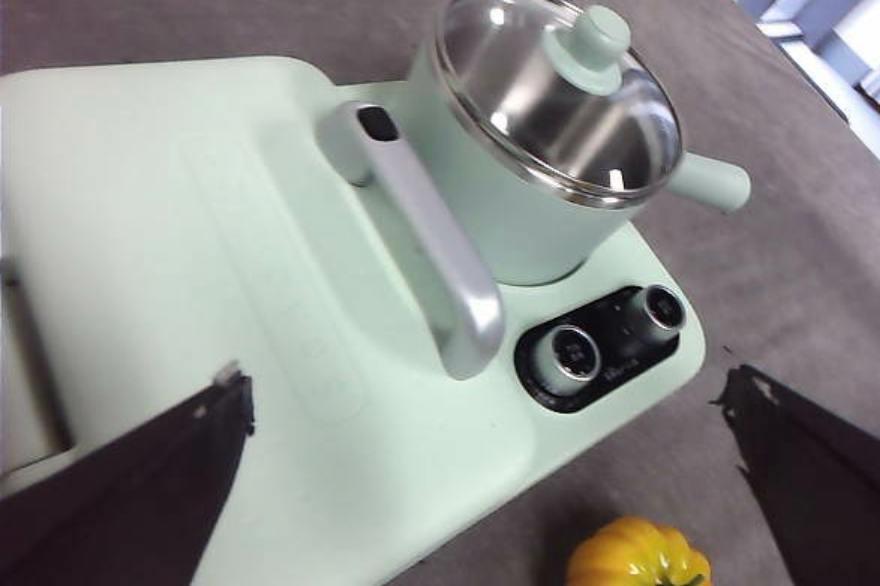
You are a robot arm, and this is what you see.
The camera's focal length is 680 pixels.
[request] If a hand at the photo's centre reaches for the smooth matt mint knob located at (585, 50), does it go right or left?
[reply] right
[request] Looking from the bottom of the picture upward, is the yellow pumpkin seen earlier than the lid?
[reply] yes
